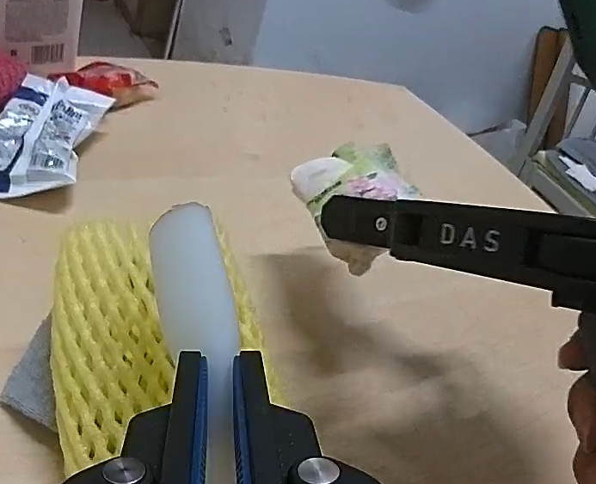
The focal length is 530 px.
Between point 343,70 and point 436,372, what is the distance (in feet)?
5.586

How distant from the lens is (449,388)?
0.252 meters

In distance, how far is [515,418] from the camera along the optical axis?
248 mm

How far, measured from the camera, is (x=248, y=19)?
1.665 metres

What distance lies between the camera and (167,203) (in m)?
0.306

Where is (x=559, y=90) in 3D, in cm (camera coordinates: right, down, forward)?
(79.4, -43.6, 140.1)

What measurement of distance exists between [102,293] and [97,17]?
341.3cm

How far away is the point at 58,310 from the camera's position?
0.166m

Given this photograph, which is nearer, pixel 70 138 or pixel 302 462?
pixel 302 462

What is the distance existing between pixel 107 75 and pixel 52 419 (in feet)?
0.915

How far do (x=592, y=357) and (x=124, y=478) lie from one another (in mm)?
136

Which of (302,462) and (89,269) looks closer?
(302,462)

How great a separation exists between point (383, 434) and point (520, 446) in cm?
7.8

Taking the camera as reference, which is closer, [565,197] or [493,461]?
[493,461]

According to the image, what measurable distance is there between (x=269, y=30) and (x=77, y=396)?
1.624 metres

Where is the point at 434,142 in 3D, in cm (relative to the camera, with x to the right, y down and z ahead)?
(14.3, -10.1, 52.8)

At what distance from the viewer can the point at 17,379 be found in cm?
17.3

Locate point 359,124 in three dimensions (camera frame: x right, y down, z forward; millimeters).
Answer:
(62, -113, 503)

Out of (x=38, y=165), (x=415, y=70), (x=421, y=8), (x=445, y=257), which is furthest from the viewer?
(x=415, y=70)

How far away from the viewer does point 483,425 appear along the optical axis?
23.7 cm

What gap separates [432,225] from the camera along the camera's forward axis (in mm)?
150

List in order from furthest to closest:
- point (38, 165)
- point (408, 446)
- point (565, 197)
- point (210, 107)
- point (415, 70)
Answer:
1. point (415, 70)
2. point (565, 197)
3. point (210, 107)
4. point (38, 165)
5. point (408, 446)

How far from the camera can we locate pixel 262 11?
1575 mm
